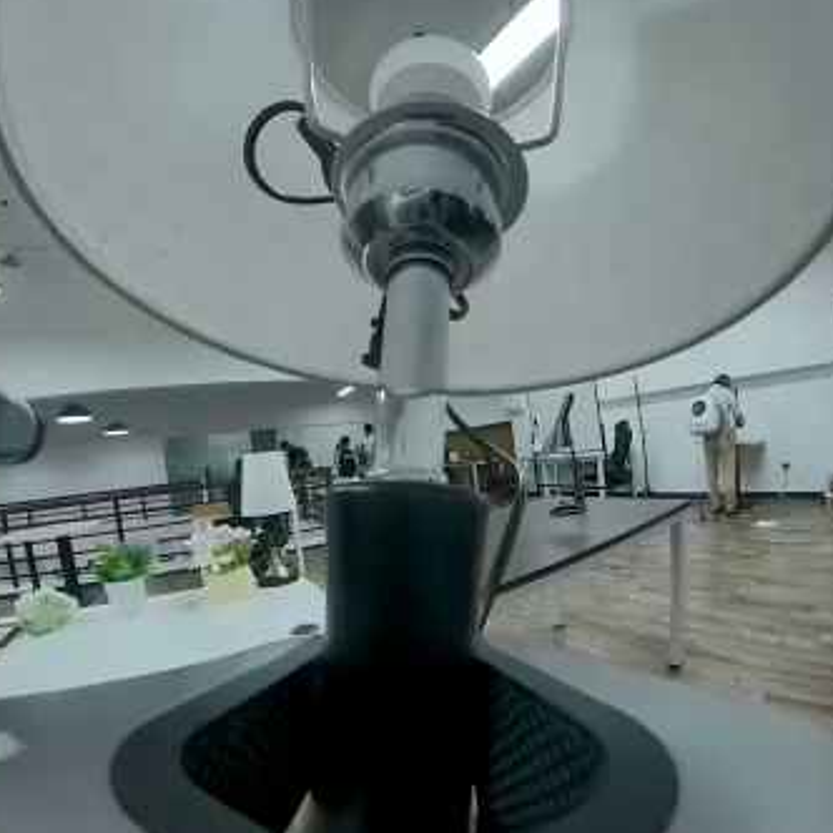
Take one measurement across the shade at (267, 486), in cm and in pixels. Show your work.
Actual span ≈ 16.9 cm
Edges: (267, 452), (267, 515)
Apparent span = 515 − 452 = 63 px
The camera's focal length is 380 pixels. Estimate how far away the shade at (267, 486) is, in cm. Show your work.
Distance = focal length × actual span / apparent span = 380 × 16.9 / 63 = 101.9 cm
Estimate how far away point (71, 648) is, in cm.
57.0
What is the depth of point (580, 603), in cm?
215.3
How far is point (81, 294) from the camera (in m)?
3.18
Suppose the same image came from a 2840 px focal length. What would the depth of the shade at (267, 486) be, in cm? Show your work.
Distance = focal length × actual span / apparent span = 2840 × 16.9 / 63 = 761.8 cm
